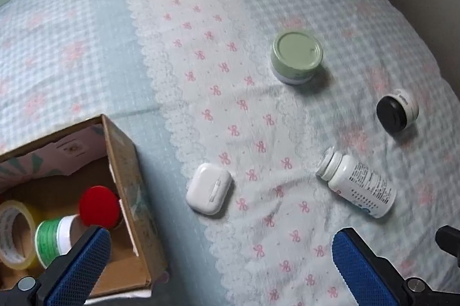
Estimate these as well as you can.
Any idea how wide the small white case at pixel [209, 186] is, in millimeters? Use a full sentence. The real-world width of the small white case at pixel [209, 186] is close to 42 millimeters.
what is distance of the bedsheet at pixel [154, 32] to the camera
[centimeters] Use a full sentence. The distance from the camera to the bedsheet at pixel [154, 32] is 35.7 centimeters.
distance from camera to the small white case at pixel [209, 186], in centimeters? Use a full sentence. The range from the camera to the small white case at pixel [209, 186] is 29.6 centimeters.
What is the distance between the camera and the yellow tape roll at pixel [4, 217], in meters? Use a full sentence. The distance from the camera to the yellow tape roll at pixel [4, 217] is 0.267 meters.
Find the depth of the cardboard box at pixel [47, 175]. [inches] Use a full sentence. The distance between the lens and the cardboard box at pixel [47, 175] is 11.6 inches.
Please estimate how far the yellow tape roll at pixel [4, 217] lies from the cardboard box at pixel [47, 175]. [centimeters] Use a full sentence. The direct distance between the yellow tape roll at pixel [4, 217] and the cardboard box at pixel [47, 175] works out to 9.8 centimeters.
